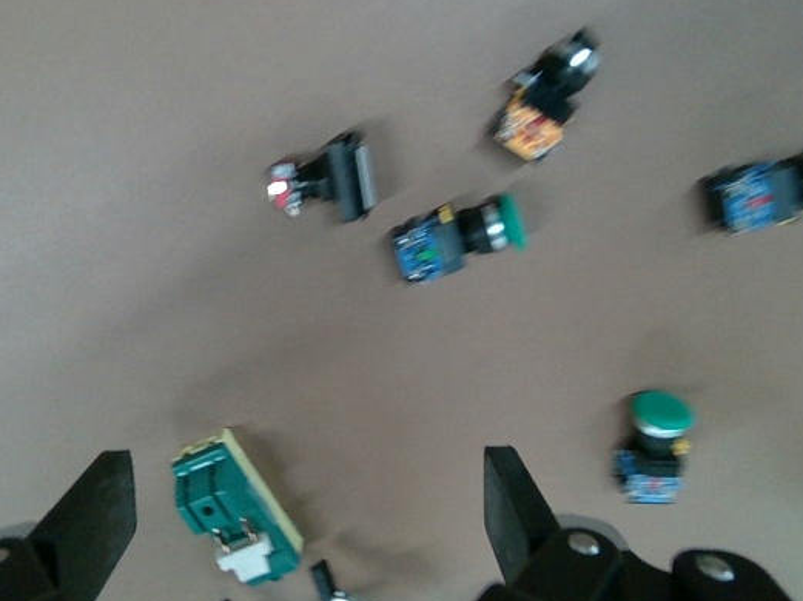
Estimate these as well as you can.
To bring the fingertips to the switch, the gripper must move 6.6 centimetres to the left, 15.0 centimetres down and 23.1 centimetres forward.
